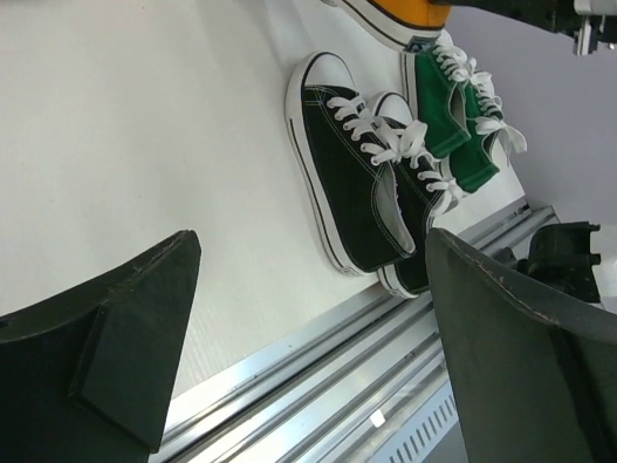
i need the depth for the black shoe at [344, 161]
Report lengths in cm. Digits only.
45.8

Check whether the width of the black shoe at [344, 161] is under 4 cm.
no

